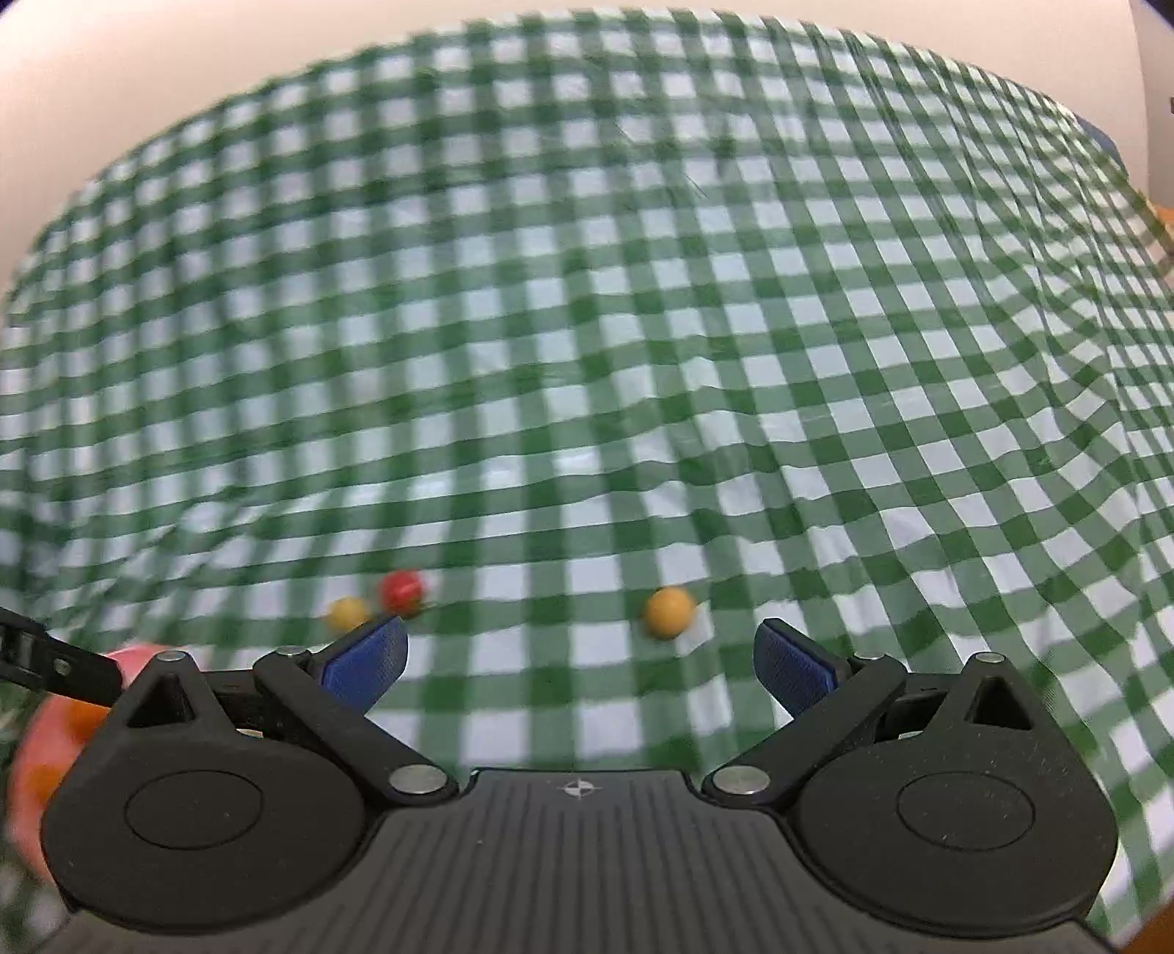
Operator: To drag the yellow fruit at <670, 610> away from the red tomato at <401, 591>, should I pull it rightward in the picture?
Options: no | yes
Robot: yes
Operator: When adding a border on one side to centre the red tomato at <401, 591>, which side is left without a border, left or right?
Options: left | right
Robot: right
